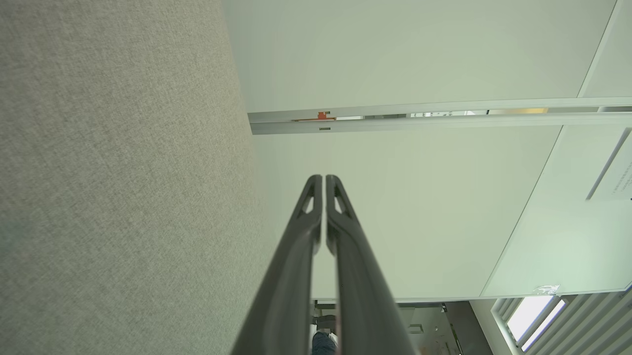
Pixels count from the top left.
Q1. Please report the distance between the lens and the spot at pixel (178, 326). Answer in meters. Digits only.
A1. 0.211

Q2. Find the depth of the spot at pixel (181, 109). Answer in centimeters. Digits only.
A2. 22.6

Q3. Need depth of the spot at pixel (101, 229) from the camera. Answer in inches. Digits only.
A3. 5.8

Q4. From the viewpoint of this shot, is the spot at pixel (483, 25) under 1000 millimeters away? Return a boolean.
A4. True

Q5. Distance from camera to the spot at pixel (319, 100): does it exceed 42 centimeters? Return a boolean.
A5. True

